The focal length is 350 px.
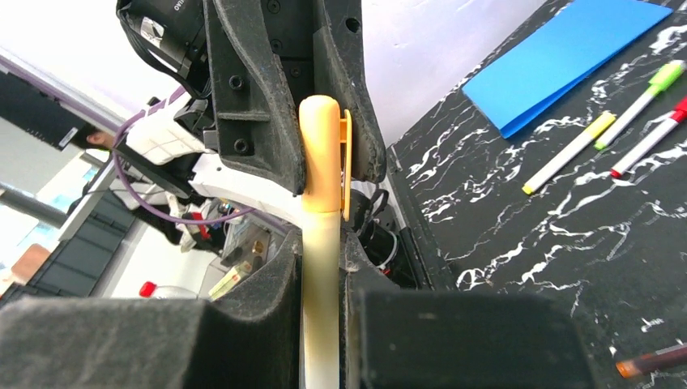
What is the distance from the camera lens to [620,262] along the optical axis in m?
0.313

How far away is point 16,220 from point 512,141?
3056 mm

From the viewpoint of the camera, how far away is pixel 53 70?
0.613m

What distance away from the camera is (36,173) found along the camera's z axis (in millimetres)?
2516

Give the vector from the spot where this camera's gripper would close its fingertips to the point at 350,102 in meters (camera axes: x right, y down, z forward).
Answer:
(0.010, -0.054, -0.015)

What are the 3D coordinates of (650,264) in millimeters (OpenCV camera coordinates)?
(261, 57, 296)

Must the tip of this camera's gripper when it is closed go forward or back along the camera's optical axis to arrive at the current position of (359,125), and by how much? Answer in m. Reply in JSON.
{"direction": "back", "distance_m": 0.021}

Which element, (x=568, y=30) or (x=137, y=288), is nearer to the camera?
(x=568, y=30)

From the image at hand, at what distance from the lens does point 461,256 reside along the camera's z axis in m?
0.448

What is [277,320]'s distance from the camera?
0.216ft

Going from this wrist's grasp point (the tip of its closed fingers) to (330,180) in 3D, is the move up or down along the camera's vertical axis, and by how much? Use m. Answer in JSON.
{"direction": "up", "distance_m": 0.023}

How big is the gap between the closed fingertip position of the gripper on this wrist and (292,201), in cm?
33.2

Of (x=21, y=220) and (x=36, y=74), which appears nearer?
(x=36, y=74)

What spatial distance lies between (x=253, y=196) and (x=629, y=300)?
422 mm

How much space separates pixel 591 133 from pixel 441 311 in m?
0.458

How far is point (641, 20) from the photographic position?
43.0 centimetres

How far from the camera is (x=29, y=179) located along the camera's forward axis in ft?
8.108

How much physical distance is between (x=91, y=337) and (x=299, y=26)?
171 mm

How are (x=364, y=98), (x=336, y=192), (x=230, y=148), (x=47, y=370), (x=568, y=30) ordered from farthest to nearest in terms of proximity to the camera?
1. (x=568, y=30)
2. (x=230, y=148)
3. (x=364, y=98)
4. (x=336, y=192)
5. (x=47, y=370)

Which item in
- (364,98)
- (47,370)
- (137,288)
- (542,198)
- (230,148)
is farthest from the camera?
(137,288)

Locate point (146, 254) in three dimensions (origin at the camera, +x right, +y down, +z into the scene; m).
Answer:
(-1.351, 0.387, 2.382)

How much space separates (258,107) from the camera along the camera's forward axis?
155mm

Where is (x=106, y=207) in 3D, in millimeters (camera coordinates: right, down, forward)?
(-1629, 61, 2386)

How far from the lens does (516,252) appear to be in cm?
39.5

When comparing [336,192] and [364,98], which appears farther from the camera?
[364,98]

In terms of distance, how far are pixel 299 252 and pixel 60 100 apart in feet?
2.388

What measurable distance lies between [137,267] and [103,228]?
35.0cm
